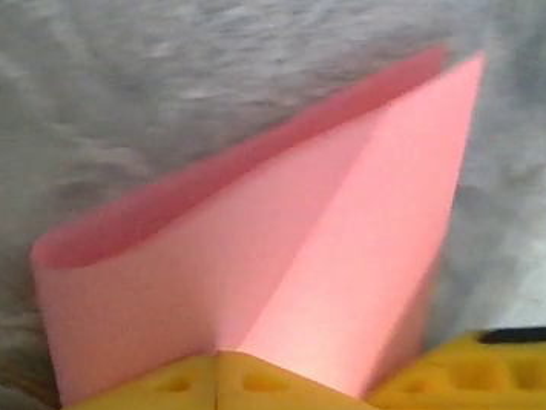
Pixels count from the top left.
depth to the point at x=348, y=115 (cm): 10.8
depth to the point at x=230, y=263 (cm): 9.5
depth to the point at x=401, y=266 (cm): 14.4
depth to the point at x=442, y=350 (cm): 16.2
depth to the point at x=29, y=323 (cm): 7.2
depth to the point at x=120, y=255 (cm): 7.8
